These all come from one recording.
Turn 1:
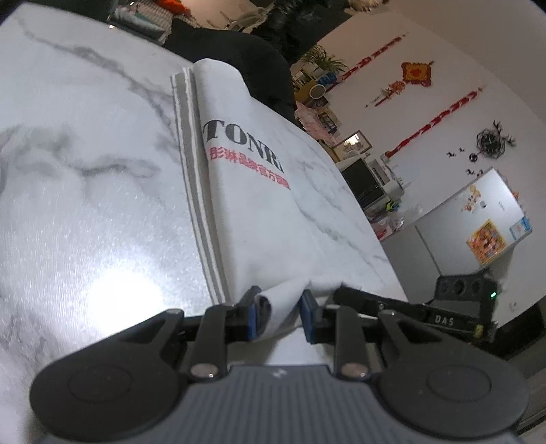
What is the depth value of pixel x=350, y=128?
107.9 in
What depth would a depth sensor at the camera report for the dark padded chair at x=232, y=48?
24.6 in
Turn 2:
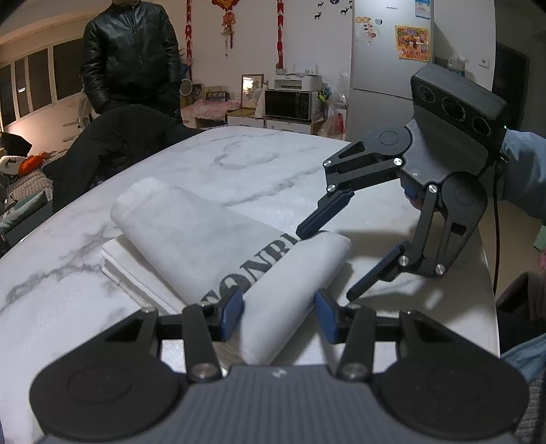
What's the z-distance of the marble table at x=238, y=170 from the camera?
15.2 in
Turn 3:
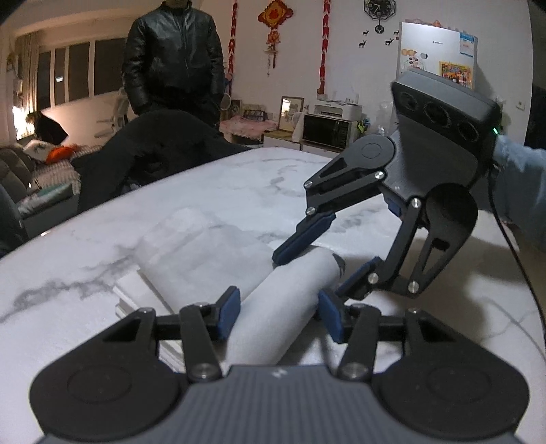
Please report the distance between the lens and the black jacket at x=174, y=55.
34.9 in
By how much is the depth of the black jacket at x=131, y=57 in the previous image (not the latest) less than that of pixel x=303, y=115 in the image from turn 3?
53.4 in
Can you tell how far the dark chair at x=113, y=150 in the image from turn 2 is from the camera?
26.2 in
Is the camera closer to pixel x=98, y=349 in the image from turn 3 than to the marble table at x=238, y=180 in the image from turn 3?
yes
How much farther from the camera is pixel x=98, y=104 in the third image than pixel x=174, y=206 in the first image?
107.7 in
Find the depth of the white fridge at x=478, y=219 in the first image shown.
54.6 in
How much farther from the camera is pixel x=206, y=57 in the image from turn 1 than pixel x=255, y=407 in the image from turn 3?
21.2 in
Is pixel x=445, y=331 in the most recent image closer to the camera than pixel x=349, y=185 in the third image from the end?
yes
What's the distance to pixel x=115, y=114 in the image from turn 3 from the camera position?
111.8 in
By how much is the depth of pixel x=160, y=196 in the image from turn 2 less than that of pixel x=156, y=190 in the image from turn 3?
6.3 in
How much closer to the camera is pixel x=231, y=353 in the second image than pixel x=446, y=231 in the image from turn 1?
54.9 in
